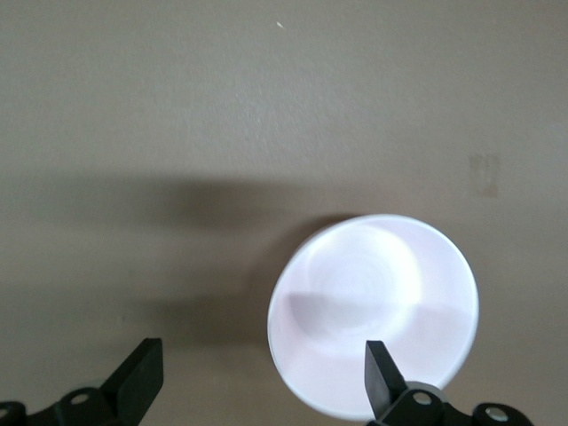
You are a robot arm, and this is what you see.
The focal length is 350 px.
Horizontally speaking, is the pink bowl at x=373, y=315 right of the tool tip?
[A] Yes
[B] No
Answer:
[A]
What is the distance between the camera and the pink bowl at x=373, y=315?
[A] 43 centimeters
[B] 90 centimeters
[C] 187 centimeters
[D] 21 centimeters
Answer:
[D]
